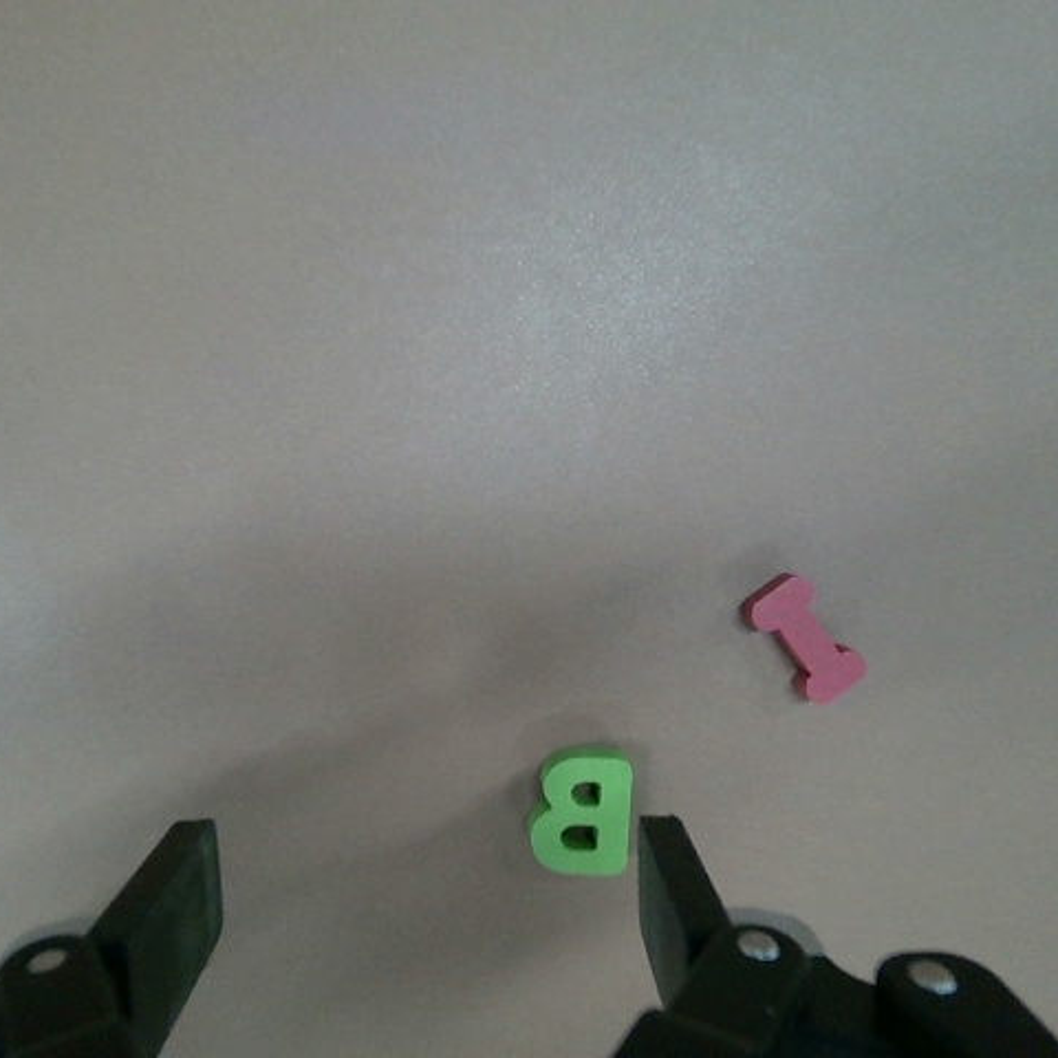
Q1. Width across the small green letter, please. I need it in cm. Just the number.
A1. 2.4

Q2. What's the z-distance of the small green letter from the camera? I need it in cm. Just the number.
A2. 21.5

